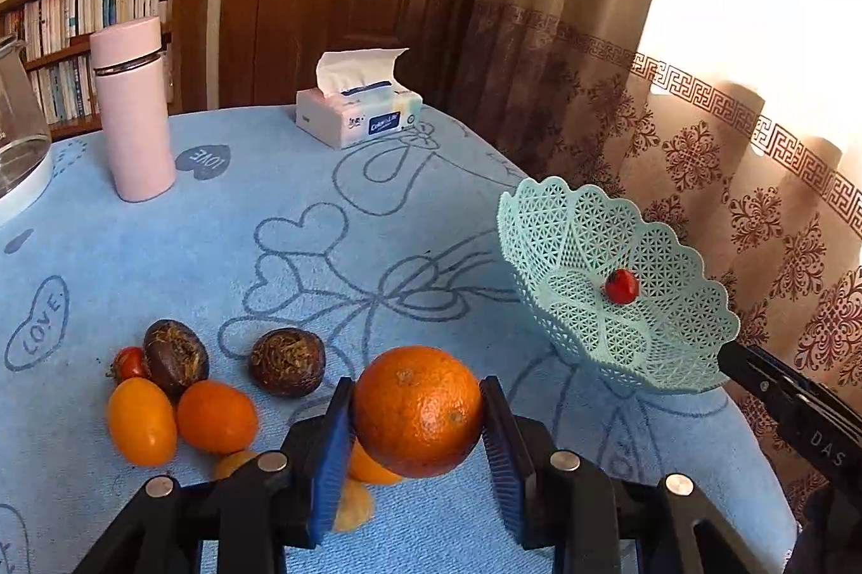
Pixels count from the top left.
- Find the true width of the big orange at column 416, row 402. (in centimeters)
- Approximately 3.4 centimeters.
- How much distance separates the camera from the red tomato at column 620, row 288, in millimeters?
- The camera is 280 millimeters from the red tomato at column 620, row 288.
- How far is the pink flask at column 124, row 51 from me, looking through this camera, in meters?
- It's 0.188 meters away.
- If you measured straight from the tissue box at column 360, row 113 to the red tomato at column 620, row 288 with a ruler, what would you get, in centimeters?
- About 30.5 centimeters, straight-line.
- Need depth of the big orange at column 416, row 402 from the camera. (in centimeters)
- Close to 9.5 centimeters.
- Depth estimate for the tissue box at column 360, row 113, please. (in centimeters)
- 37.9 centimeters, roughly.
